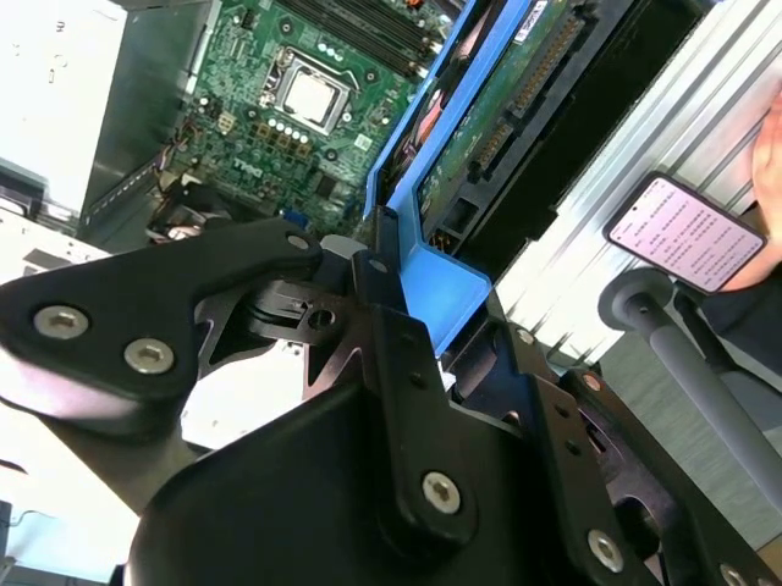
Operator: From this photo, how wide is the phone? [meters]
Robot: 0.080
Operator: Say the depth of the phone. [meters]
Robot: 0.475
